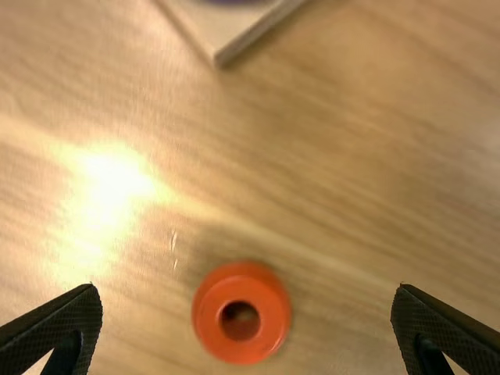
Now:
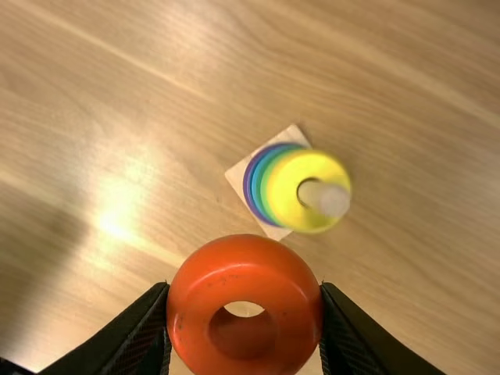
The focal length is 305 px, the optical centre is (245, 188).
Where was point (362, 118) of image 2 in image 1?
out of view
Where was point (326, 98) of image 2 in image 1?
out of view
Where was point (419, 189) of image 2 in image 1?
out of view
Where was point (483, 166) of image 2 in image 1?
out of view
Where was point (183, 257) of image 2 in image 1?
[32, 125]
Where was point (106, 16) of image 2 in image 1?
out of view
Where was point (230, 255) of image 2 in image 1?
moved
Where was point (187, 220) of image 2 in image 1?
[38, 45]
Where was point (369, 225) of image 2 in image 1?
[425, 34]
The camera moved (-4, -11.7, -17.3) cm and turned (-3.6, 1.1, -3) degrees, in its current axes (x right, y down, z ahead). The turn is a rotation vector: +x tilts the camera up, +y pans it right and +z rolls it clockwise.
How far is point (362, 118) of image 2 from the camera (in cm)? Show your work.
Match in image 1: out of view, so can't triangulate
Depth by eye: about 30.5 cm
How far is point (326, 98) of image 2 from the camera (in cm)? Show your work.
Match in image 1: out of view, so can't triangulate
Depth by eye: about 30.3 cm
